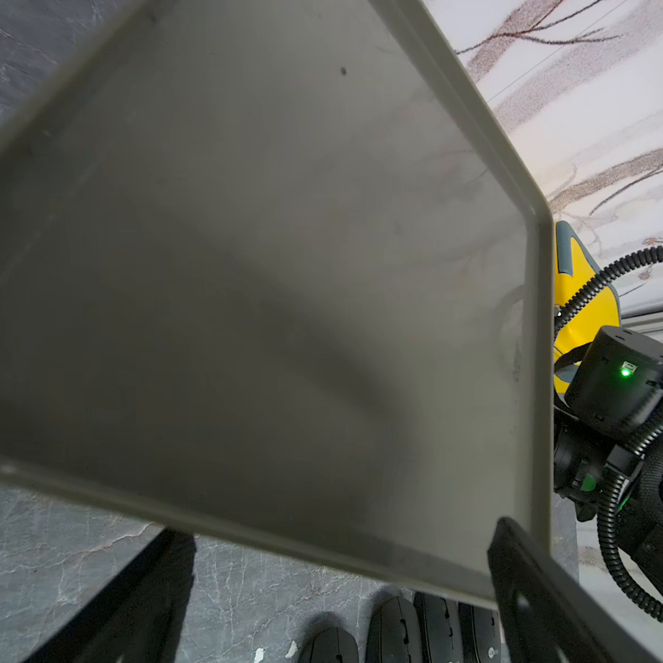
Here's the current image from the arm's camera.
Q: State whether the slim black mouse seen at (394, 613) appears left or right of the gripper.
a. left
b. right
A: b
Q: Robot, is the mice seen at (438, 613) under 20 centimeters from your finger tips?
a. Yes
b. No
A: b
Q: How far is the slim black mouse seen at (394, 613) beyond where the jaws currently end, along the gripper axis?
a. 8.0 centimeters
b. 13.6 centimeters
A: b
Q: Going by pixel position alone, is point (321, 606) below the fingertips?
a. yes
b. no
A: a
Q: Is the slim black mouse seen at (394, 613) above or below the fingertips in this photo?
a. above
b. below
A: b
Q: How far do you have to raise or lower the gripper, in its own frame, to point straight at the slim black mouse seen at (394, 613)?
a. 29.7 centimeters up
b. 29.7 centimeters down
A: b
